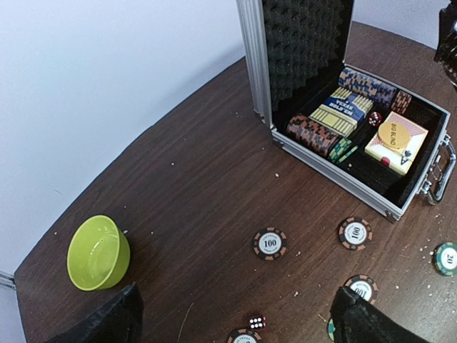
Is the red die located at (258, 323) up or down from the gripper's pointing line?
You'd move down.
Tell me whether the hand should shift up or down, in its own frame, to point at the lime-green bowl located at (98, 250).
The gripper should go down.
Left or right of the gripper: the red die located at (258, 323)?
The red die located at (258, 323)? right.
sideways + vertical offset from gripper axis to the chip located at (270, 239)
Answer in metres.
Aligning the claw with the chip located at (270, 239) in the gripper frame takes 0.040 metres right and 0.094 metres down.
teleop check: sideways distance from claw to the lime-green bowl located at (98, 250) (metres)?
Looks like 0.221 metres left.
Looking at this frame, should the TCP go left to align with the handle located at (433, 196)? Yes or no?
no
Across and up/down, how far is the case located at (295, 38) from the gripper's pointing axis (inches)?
It's 2.8 inches right and 5.5 inches up in the gripper's frame.
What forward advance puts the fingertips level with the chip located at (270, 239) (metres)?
Still 0.162 metres.
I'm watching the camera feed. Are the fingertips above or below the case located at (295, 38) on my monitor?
The fingertips appear below the case located at (295, 38) in the image.
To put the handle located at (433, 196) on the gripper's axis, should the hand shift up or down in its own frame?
Shift down.
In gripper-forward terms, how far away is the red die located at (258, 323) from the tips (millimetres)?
About 79 millimetres along the axis.
